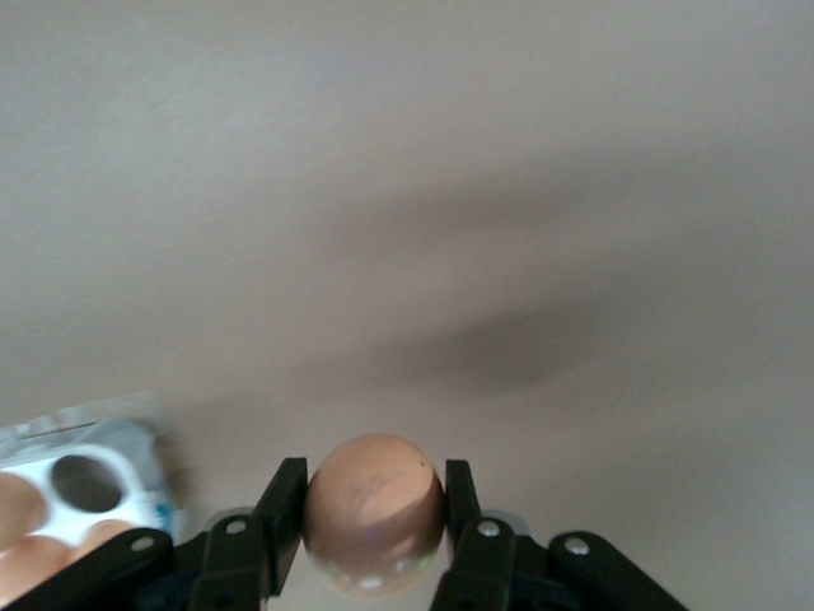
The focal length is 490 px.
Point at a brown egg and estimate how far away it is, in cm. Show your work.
Position in the image: (374, 509)
Opposite edges: (322, 571), (426, 456)
Span in the image = sqrt((426 - 322)^2 + (571 - 456)^2) = 155 px
Actual span: about 4.2 cm
Distance = focal length * actual span / span in the image = 490 * 4.2 / 155 = 13.3 cm
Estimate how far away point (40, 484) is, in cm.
25.8
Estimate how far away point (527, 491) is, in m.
0.32
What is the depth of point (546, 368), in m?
0.29
